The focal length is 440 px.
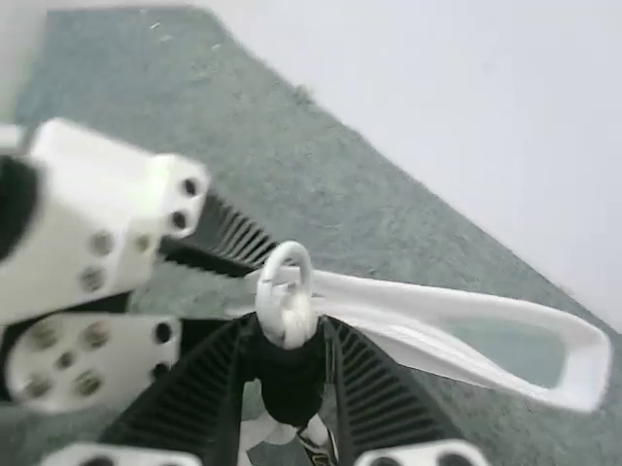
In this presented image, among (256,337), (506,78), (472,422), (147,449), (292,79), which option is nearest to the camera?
(147,449)

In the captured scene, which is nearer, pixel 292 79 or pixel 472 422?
pixel 472 422

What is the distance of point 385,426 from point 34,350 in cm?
7.8

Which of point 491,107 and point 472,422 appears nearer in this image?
point 472,422

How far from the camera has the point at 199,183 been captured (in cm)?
14.3

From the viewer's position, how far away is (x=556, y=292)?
453mm

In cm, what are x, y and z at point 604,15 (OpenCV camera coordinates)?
(22.5, -17.3, 34.4)

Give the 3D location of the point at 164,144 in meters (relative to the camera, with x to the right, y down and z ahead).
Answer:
(-0.160, -0.093, 0.454)

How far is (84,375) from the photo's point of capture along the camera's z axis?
0.11 metres

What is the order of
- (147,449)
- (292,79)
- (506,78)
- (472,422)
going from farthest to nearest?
(292,79)
(506,78)
(472,422)
(147,449)

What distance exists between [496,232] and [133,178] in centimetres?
43.6

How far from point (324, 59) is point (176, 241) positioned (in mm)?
461

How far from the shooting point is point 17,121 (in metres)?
0.41

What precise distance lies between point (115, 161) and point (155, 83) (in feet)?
1.46

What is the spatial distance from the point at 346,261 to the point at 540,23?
0.27 m

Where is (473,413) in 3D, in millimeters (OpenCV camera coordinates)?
(111, 129, 316)

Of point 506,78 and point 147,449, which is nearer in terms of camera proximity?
point 147,449

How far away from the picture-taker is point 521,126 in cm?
41.9

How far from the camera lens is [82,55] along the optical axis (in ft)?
1.66

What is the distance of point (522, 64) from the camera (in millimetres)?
399

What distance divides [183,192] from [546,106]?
1.223 feet

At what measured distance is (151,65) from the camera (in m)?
0.53

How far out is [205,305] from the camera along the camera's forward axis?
1.035 feet
